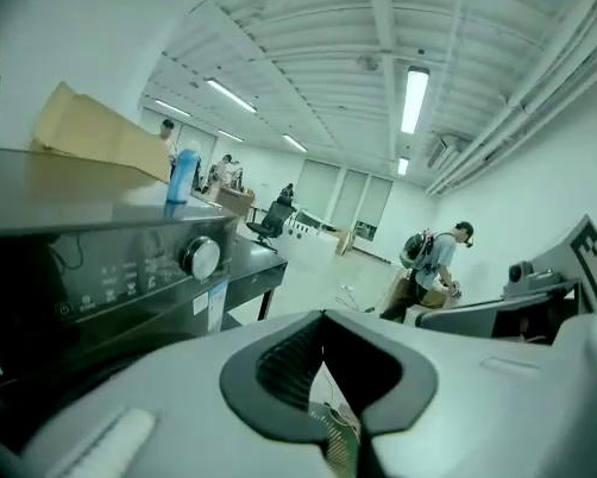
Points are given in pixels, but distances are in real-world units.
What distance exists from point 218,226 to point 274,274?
617 millimetres

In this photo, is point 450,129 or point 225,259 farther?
point 450,129

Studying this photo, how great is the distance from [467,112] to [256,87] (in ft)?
10.892

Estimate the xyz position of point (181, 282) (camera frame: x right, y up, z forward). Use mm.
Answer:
(-177, -66, 250)

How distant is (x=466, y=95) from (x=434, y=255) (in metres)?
1.847

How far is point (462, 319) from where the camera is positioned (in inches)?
3.58

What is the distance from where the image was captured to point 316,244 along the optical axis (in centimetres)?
328.0

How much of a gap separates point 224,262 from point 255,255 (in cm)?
56.2

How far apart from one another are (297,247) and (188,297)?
10.234ft

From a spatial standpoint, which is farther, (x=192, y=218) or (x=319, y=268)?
(x=319, y=268)

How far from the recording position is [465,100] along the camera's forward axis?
1146 millimetres

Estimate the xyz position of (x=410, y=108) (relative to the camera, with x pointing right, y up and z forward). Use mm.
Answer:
(1174, 1408, 1407)

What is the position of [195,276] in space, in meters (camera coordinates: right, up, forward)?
(-0.157, -0.058, 0.260)

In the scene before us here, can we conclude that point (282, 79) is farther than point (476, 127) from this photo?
Yes

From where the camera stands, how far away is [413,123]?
64.51 inches

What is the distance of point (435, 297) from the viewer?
1.755 meters

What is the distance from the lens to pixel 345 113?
8.683ft

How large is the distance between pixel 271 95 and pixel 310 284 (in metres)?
3.403

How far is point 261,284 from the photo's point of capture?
32.22 inches

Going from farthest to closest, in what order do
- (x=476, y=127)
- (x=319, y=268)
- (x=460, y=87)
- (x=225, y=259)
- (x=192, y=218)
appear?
(x=319, y=268) > (x=476, y=127) > (x=460, y=87) > (x=225, y=259) > (x=192, y=218)

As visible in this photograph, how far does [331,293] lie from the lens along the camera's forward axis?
8.359 feet

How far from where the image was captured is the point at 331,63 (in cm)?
156.0

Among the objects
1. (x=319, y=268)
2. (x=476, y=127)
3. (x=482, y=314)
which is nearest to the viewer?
(x=482, y=314)
